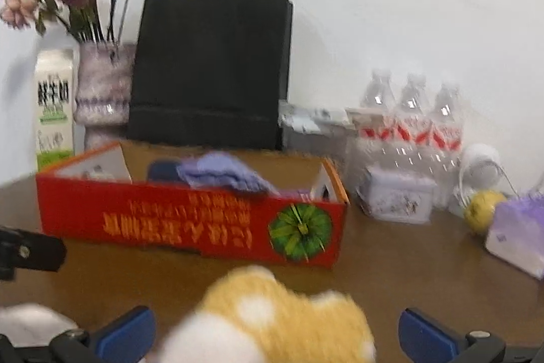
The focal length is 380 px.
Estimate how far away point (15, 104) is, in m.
0.720
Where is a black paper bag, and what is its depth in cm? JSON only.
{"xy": [211, 63], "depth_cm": 53.3}
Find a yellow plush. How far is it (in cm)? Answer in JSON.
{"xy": [318, 346], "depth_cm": 18.5}
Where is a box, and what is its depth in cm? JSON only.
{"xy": [96, 195], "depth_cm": 34.2}
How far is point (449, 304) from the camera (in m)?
0.315
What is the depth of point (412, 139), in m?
0.582
